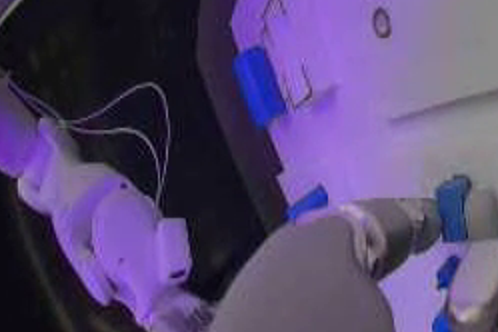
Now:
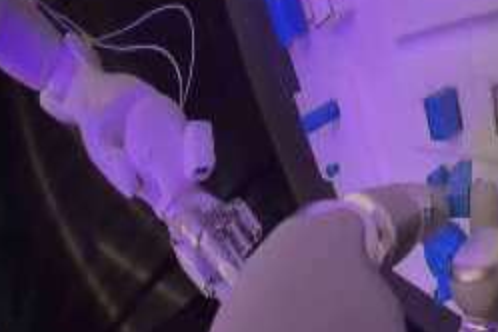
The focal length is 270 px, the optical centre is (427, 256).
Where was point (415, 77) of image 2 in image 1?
[415, 163]
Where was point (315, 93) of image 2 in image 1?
[300, 176]
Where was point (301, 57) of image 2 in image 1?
[282, 137]
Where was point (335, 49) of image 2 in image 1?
[317, 130]
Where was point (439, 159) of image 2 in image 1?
[449, 252]
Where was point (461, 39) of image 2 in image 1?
[472, 118]
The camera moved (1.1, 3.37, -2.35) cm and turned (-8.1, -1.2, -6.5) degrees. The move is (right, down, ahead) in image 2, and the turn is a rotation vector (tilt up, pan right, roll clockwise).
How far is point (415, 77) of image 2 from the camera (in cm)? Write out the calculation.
In image 1: (415, 163)
Lens distortion: too large to triangulate
Depth ≈ 16.9 cm
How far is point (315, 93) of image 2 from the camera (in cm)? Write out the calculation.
In image 1: (300, 176)
Lens distortion: too large to triangulate
Depth ≈ 27.3 cm
